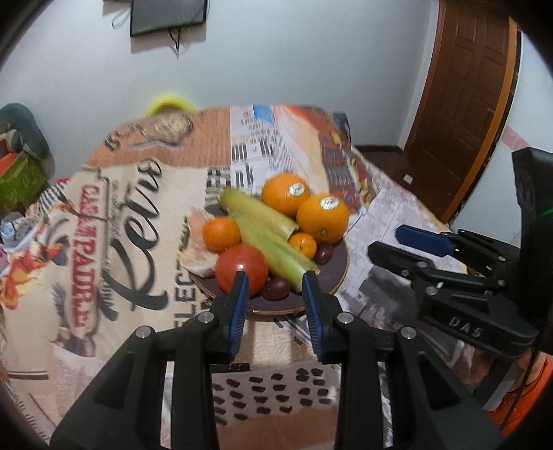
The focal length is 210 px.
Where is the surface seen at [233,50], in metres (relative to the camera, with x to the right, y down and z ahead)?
(-0.236, -0.940, 0.855)

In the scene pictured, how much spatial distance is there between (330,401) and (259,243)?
166 mm

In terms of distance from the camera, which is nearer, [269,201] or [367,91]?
[269,201]

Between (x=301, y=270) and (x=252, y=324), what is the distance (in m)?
0.071

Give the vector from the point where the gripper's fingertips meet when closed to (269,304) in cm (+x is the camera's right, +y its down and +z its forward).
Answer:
(-0.7, 3.8, 5.1)

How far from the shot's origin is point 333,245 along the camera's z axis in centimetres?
25.6

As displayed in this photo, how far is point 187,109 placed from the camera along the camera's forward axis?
989 millimetres

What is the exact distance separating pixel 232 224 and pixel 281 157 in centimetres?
23.8

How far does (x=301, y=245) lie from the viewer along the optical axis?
0.743 ft

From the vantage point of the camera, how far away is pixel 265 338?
0.581ft

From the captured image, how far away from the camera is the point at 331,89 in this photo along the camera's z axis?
1.235 m

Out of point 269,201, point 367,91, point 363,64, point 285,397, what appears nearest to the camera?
point 285,397

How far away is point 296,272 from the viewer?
19.0 cm

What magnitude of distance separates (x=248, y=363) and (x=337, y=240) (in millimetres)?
169

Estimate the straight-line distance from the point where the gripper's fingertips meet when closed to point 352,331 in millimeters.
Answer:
69

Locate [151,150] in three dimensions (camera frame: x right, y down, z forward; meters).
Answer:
(-0.242, -0.140, 0.340)

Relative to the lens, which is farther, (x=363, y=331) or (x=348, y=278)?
(x=348, y=278)

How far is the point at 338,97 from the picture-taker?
129.6cm

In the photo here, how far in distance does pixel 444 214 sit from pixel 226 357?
1.416m

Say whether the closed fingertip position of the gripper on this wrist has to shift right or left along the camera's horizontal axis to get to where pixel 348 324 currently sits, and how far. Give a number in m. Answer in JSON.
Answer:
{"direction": "right", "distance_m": 0.027}

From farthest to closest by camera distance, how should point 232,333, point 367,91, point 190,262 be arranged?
point 367,91 > point 190,262 > point 232,333

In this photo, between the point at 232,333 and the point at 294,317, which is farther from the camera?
the point at 294,317

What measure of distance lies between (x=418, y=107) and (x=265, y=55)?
4.963 ft

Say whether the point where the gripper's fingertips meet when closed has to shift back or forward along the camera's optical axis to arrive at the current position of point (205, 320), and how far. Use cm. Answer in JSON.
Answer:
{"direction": "back", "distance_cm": 5.5}

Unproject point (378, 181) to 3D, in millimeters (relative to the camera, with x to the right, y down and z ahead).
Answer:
(203, -84, 387)

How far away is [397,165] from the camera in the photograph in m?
1.736

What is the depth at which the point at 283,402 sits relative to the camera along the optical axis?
0.436ft
